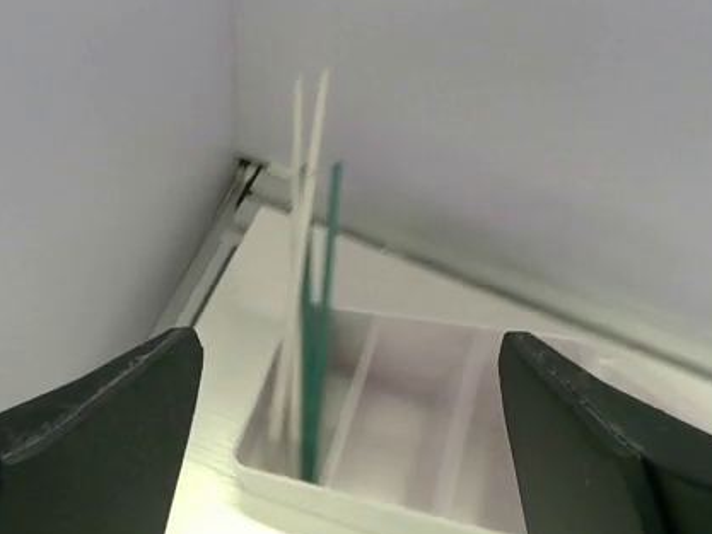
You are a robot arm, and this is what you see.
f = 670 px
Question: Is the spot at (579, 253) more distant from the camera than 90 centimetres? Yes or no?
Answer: no

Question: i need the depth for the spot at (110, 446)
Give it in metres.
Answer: 0.103 metres or so.

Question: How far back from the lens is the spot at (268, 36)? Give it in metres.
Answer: Somewhere near 0.398 metres.

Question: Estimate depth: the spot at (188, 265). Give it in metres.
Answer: The spot at (188, 265) sits about 0.485 metres away.

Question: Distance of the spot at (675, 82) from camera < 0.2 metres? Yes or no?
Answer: no

